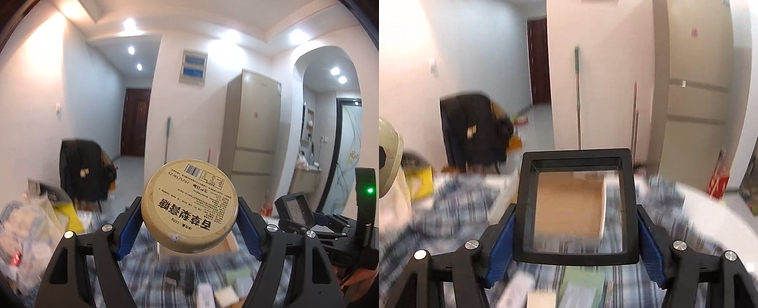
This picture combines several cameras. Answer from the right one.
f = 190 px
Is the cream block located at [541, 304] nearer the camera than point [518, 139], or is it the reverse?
The cream block located at [541, 304] is nearer.
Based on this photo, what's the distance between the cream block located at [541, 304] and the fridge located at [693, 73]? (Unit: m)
Approximately 1.364 m.
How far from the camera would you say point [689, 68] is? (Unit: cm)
Roughly 96.9 cm from the viewpoint.
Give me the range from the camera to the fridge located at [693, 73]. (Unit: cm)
Depth: 97.2 cm.
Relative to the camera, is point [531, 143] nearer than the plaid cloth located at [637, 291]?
no
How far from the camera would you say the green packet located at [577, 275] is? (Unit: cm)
The depth is 28.4 cm.
